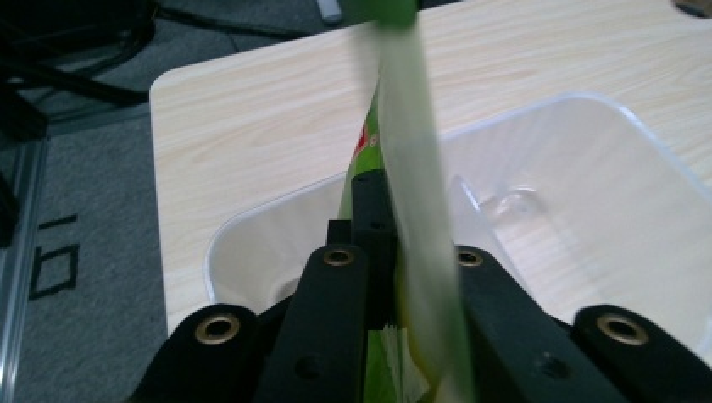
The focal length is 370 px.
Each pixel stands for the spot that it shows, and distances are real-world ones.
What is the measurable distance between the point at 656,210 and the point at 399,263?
0.191 m

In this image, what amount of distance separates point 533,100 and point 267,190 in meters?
0.241

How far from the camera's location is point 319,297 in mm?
65

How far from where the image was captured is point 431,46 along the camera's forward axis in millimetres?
356

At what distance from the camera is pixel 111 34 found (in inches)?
48.41

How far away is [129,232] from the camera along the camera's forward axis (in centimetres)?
96.2

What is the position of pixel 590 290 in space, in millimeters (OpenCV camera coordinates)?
(158, 60, 244)

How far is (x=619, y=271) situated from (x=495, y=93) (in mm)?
174

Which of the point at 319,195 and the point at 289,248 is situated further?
the point at 289,248

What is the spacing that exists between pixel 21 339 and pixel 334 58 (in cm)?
100.7

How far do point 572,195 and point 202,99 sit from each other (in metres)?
0.315

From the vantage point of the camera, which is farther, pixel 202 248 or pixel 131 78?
pixel 131 78

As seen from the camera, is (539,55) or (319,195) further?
(539,55)

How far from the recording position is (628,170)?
20.5 cm

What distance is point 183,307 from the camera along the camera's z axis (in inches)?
9.89

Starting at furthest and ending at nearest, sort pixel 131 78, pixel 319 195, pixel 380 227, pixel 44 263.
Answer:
1. pixel 131 78
2. pixel 44 263
3. pixel 319 195
4. pixel 380 227

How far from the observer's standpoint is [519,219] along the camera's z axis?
0.880 feet

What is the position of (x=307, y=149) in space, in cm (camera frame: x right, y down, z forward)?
(-4.0, -4.3, 30.8)

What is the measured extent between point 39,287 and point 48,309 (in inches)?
2.65

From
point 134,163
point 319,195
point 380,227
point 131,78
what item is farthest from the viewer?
point 131,78

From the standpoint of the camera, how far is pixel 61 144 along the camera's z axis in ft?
3.606

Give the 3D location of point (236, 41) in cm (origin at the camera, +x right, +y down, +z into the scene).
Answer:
(-43.0, -57.6, 132.1)

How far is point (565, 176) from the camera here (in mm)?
249
